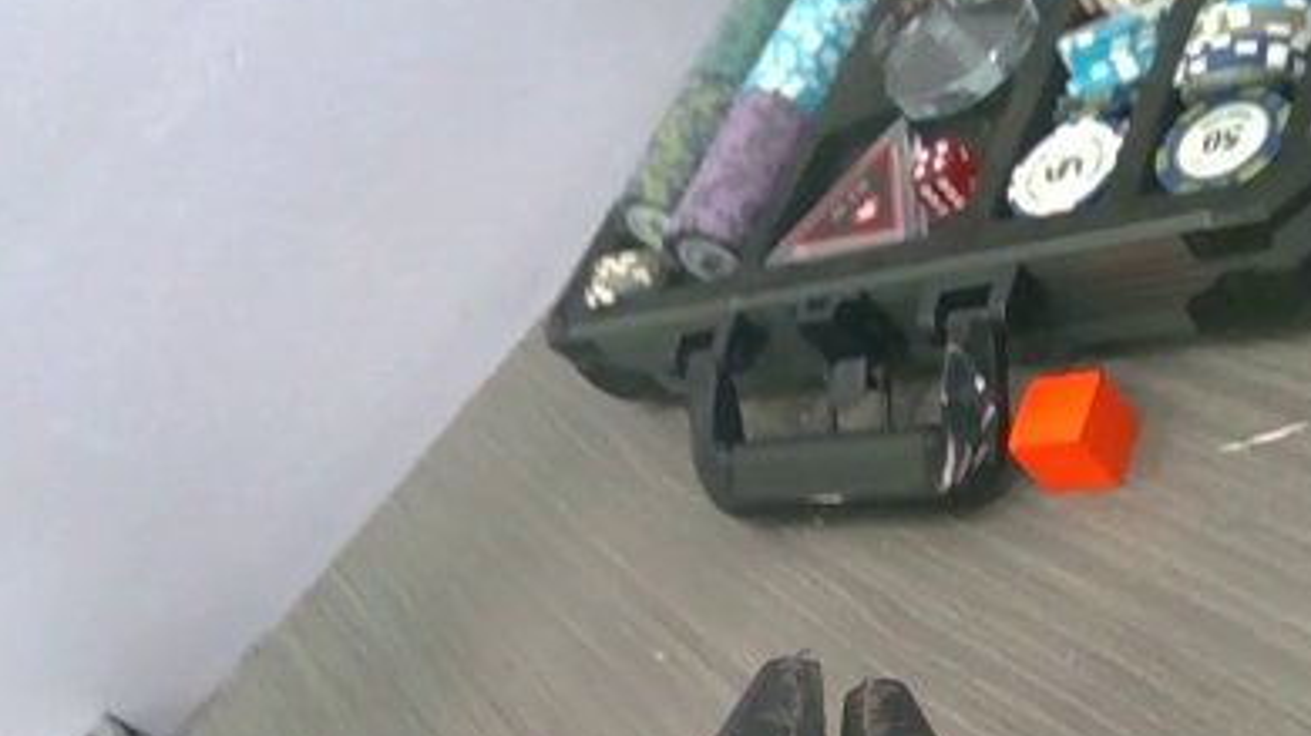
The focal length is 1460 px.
(1) Tell me the width of the orange cube in the real world. I need it in inches.
Solution: 1.5 inches
(2) What distance is the orange cube from the camera at (inches)?
Solution: 16.1 inches
